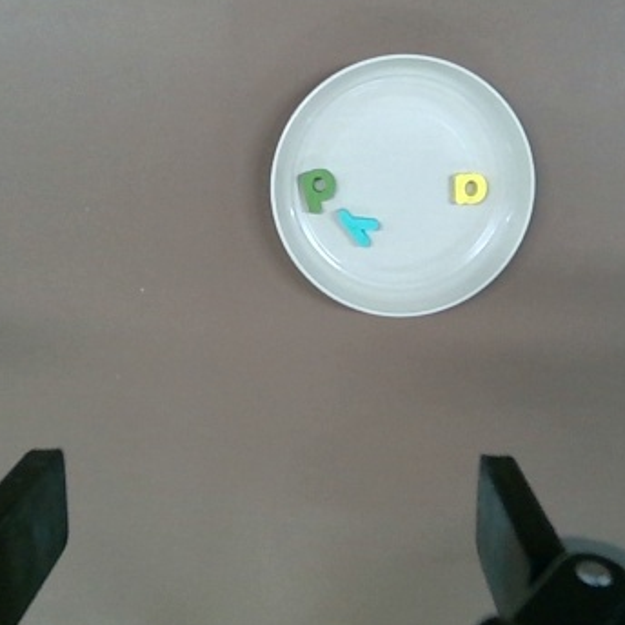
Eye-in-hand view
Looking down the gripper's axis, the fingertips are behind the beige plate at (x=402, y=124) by three hundred eighty-six millimetres.
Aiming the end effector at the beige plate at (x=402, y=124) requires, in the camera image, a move up.
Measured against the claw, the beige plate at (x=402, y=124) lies right.
